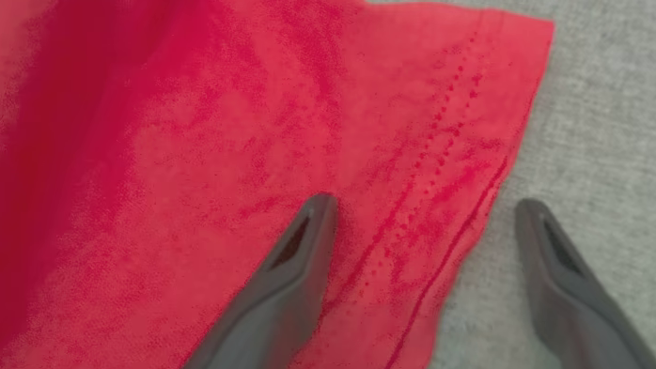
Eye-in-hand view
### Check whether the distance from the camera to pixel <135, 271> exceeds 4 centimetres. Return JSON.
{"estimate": true}

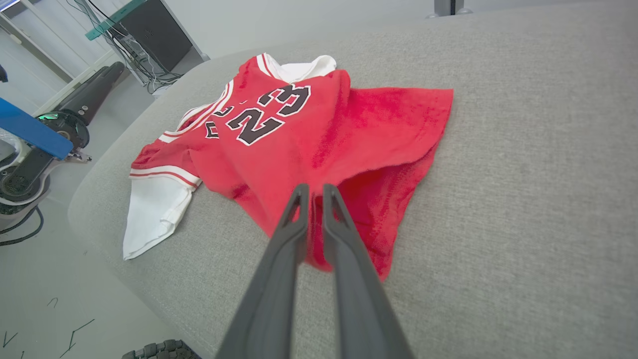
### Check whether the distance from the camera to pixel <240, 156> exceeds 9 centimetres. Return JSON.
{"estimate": true}

